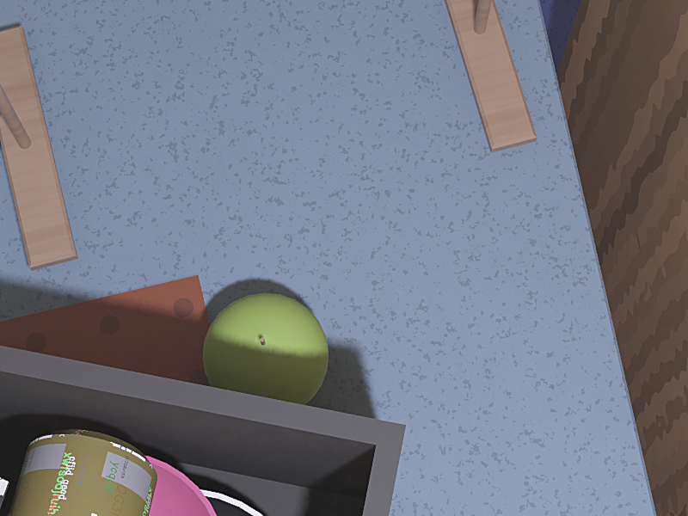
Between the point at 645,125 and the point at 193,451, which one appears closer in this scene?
the point at 193,451

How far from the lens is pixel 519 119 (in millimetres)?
1111

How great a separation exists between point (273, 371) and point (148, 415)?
0.126 meters

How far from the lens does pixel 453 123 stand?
112.3 centimetres

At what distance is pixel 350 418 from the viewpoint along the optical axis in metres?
0.850

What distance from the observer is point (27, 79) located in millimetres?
1118

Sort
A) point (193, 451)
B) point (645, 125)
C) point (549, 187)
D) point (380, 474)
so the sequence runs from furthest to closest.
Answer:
point (645, 125)
point (549, 187)
point (193, 451)
point (380, 474)

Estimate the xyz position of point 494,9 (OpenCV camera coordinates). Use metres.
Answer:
(0.097, -0.161, 1.131)

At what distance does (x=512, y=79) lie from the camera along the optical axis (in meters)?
1.118

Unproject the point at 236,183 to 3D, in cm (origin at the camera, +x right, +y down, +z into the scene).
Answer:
(-6.9, -4.7, 111.3)

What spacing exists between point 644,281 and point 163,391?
664 mm

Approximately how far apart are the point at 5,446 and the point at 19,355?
22.2cm

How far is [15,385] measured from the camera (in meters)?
0.892

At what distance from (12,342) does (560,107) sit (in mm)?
379

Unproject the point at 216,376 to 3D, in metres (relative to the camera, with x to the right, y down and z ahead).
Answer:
(-0.075, 0.069, 1.025)

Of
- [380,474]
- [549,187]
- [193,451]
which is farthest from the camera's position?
[549,187]

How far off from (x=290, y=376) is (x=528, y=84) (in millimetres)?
262

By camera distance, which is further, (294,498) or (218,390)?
(294,498)

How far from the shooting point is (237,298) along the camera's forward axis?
109.4 cm

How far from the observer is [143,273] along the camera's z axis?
43.21 inches

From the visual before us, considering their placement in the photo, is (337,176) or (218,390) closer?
(218,390)

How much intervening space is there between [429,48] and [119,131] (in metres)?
0.207

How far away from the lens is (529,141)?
111.4 cm
